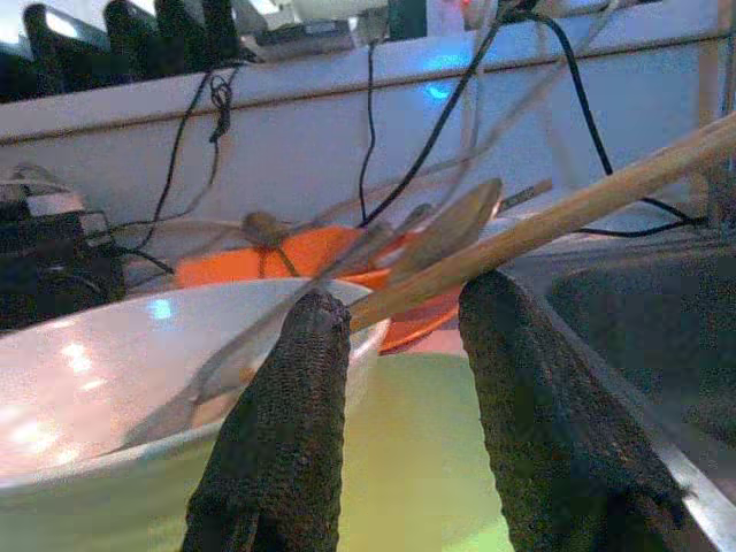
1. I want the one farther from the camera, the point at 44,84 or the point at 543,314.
The point at 44,84
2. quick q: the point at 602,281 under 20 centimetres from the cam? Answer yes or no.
No
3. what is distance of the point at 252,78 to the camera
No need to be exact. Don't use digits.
Forty-eight centimetres
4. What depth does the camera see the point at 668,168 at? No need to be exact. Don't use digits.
Nine centimetres
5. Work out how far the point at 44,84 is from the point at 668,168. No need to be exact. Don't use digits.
Sixty-six centimetres
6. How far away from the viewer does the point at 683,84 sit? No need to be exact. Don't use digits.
Forty-seven centimetres
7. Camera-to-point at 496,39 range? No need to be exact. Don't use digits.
Forty-six centimetres
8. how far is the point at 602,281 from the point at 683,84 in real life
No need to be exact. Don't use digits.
Twenty-three centimetres
